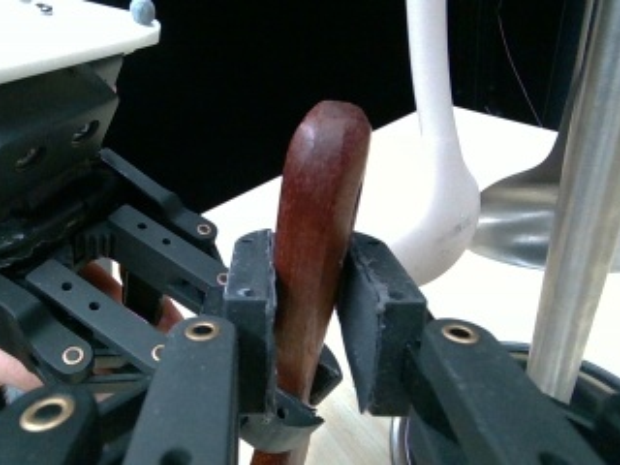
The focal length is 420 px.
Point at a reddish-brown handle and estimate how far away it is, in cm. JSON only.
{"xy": [324, 169], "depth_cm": 7.6}
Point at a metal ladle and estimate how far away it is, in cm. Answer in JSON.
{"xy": [514, 188], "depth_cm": 19.6}
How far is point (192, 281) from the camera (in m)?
0.139
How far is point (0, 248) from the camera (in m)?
0.113
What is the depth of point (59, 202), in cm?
13.2
